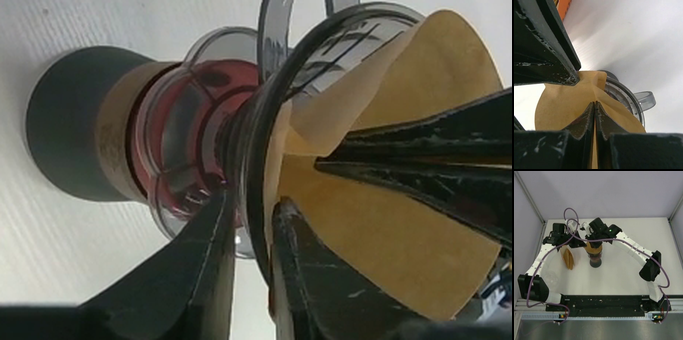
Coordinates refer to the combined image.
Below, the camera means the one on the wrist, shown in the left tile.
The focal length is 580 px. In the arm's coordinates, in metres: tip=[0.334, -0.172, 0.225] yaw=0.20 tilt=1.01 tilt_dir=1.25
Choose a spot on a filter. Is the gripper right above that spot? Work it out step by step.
Filter: pixel (396, 237)
Where the gripper would land: (250, 207)
Error right in the picture ≈ 0.051 m
Error up in the picture ≈ -0.014 m
Picture right, in the arm's axes = (cos(yaw), sin(yaw)) = (cos(0.20), sin(0.20)) = (0.980, 0.199)
Picture up, in the arm's axes = (-sin(yaw), cos(yaw)) = (-0.199, 0.980)
Move = error right · picture right + error up · picture up = 0.051 · (0.980, 0.199) + (-0.014) · (-0.199, 0.980) = (0.053, -0.004) m
New position = tip + move = (0.334, -0.172) + (0.053, -0.004) = (0.387, -0.176) m
Length of the move = √(0.053² + (-0.004)²) = 0.053 m
Lined up (within 0.02 m)? 0.053 ≥ 0.02, so no
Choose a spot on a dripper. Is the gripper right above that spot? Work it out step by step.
Dripper: pixel (211, 118)
Where the gripper would land: (250, 207)
Error right in the picture ≈ 0.033 m, after correcting for the viewing angle (in raw pixels, the point is left of the landing spot)
Error up in the picture ≈ 0.022 m
Picture right, in the arm's axes = (cos(yaw), sin(yaw)) = (cos(0.20), sin(0.20)) = (0.980, 0.199)
Picture up, in the arm's axes = (-sin(yaw), cos(yaw)) = (-0.199, 0.980)
Move = error right · picture right + error up · picture up = 0.033 · (0.980, 0.199) + 0.022 · (-0.199, 0.980) = (0.028, 0.028) m
New position = tip + move = (0.334, -0.172) + (0.028, 0.028) = (0.362, -0.144) m
Length of the move = √(0.028² + 0.028²) = 0.040 m
Lined up (within 0.02 m)? 0.040 ≥ 0.02, so no
